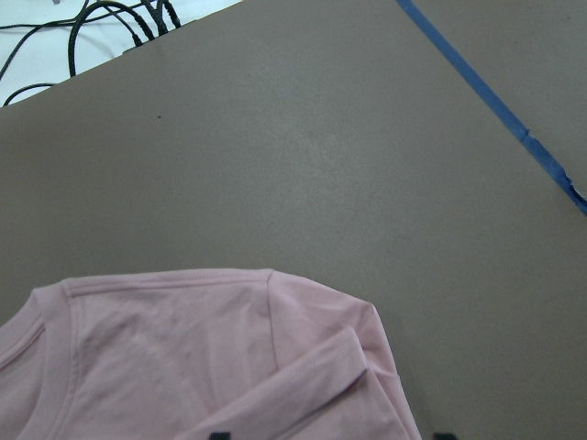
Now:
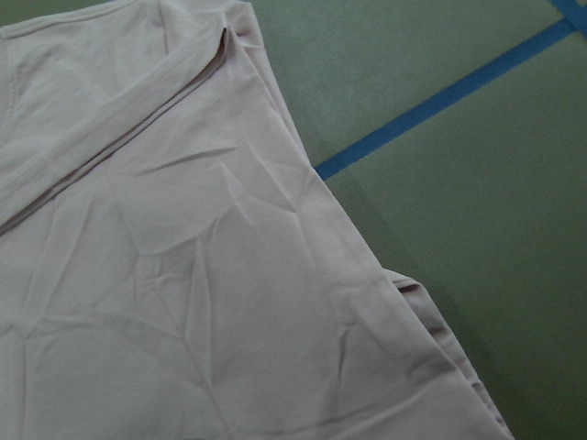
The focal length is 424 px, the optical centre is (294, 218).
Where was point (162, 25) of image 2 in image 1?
[268, 316]
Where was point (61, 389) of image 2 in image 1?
out of view
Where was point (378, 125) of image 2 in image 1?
out of view
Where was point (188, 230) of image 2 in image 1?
out of view
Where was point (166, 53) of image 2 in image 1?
[274, 357]
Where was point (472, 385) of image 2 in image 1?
out of view
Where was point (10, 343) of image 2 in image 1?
out of view
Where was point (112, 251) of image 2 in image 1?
out of view
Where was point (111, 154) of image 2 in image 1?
out of view
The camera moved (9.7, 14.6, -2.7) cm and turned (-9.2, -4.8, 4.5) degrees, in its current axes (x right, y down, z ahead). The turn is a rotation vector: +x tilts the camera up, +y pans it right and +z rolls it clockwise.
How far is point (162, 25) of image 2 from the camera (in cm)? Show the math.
In image 1: (268, 316)
Lens distortion: small
Without the rotation = (268, 316) rotated by (9.2, 4.8, -4.5) degrees = (309, 247)
Disparity in y = 247 - 25 = 222 px
Pixels from centre = 247 - 218 = 29 px
Depth = (focal length × move down - pixels from centre × move ahead) / disparity = (424 × 14.6 - 29 × (-2.7)) / 222 = (6190.4 - (-78.3)) / 222 = 6268.7 / 222 = 28.2 cm
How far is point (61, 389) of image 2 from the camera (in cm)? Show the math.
In image 1: out of view, so can't triangulate
Estimated depth ≈ 23.5 cm
